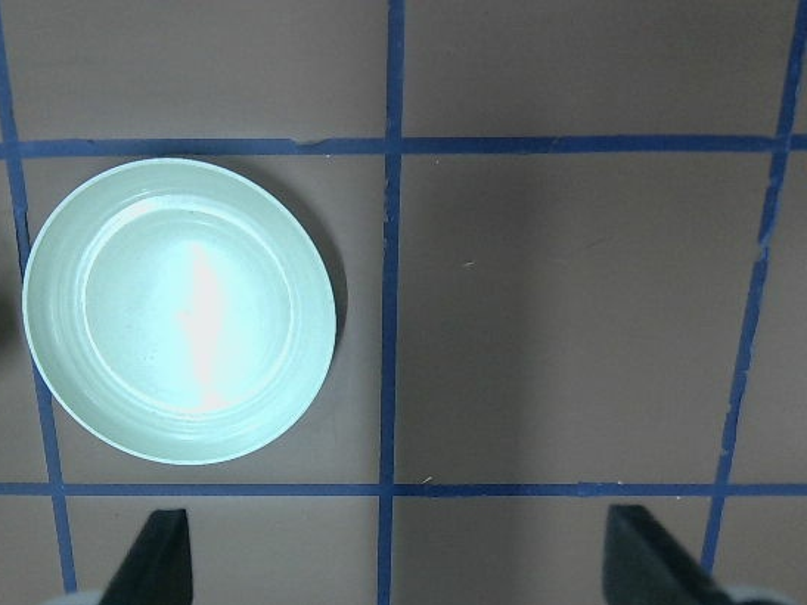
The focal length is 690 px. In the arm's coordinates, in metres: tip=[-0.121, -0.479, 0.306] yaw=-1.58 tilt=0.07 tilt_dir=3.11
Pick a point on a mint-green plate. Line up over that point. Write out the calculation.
Mint-green plate: at (179, 306)
Going straight down, the gripper lands at: (374, 285)
Offset right in the picture ≈ -0.128 m
Offset up in the picture ≈ -0.010 m
Picture right, in the arm's axes = (cos(yaw), sin(yaw)) = (cos(-1.58), sin(-1.58)) = (-0.009, -1.000)
Picture up, in the arm's axes = (-sin(yaw), cos(yaw)) = (1.000, -0.009)
Move = offset right × picture right + offset up × picture up = -0.128 × (-0.009, -1.000) + (-0.010) × (1.000, -0.009) = (-0.009, 0.128) m
Target = tip + move = (-0.121, -0.479) + (-0.009, 0.128) = (-0.130, -0.351) m
Distance to move = √((-0.009)² + 0.128²) = 0.128 m
Lined up before the move (within 0.02 m)? 0.128 ≥ 0.02, so no
